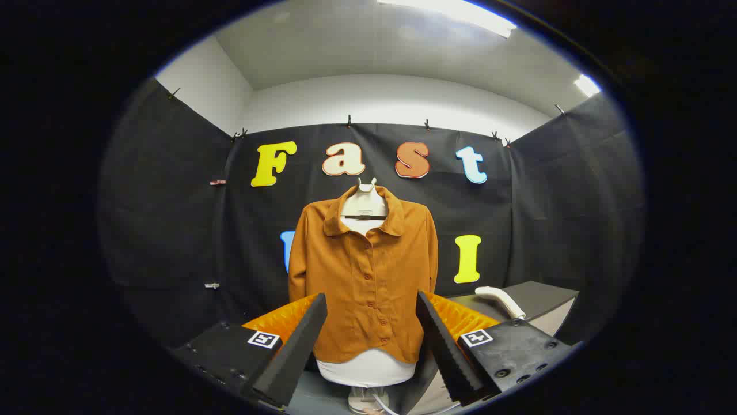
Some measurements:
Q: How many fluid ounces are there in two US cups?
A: Two US cups equal 16 US fluid ounces.
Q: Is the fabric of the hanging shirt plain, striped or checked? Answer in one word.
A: Plain
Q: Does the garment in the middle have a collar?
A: Yes, it has a collar at the neck.
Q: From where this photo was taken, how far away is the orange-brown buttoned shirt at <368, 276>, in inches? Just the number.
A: 19.4
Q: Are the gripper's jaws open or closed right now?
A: The gripper is open, with a clear gap between its two jaws.
